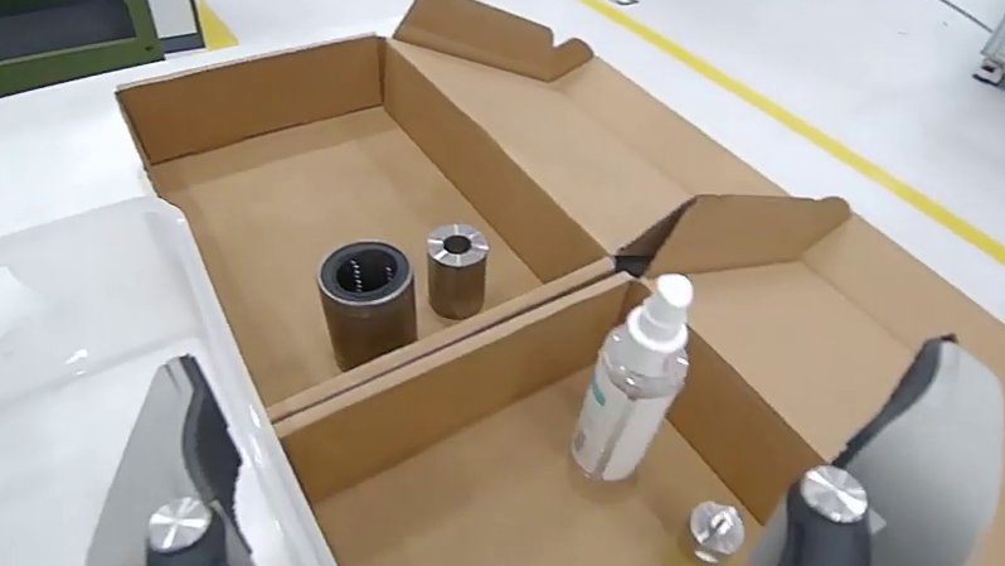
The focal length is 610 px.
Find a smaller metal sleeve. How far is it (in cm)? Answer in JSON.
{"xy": [455, 269], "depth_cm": 37.2}
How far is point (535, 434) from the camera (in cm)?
35.8
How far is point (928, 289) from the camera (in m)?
0.441
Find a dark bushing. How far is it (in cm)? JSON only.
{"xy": [364, 301], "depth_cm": 31.7}
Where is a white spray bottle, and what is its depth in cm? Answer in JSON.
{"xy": [629, 396], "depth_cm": 27.5}
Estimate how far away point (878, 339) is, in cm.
42.3
